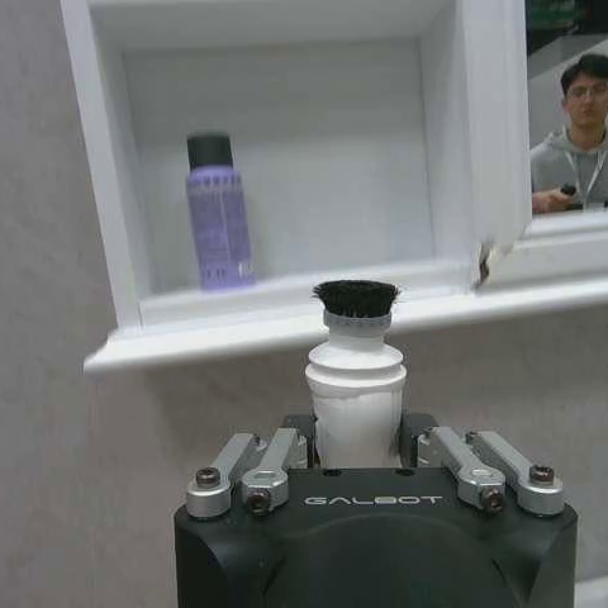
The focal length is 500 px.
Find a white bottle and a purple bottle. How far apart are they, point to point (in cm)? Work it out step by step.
White bottle: at (356, 373), depth ≈ 19.2 cm
Purple bottle: at (212, 184), depth ≈ 37.5 cm
Gap in the image plane ≈ 15.6 cm
Depth gap = 37.5 - 19.2 = 18.3 cm
Distance = √(gap in the image plane² + depth gap²) = √(15.6² + 18.3²) = 24.0 cm
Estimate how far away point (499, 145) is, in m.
0.369
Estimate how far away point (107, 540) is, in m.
0.490
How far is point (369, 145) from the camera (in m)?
0.464
